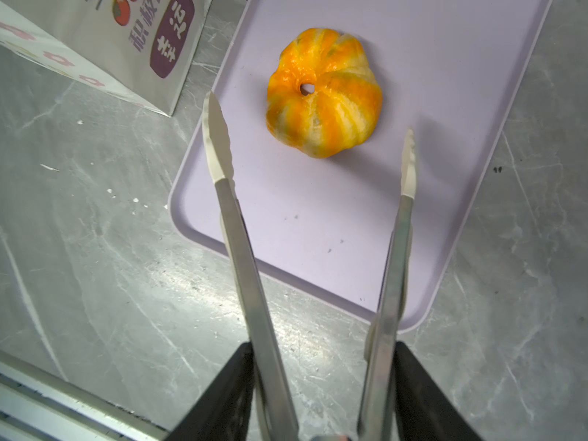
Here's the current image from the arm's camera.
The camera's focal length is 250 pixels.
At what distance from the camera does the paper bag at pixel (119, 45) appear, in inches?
The camera sees the paper bag at pixel (119, 45) at a depth of 6.6 inches.
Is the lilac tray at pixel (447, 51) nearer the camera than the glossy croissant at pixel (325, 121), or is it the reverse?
Looking at the lilac tray at pixel (447, 51) and the glossy croissant at pixel (325, 121), the camera sits closer to the glossy croissant.
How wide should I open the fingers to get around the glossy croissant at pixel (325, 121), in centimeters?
The true width of the glossy croissant at pixel (325, 121) is 10.6 centimeters.
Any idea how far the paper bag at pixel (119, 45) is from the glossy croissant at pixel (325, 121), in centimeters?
Measured point to point, the paper bag at pixel (119, 45) and the glossy croissant at pixel (325, 121) are 15.0 centimeters apart.
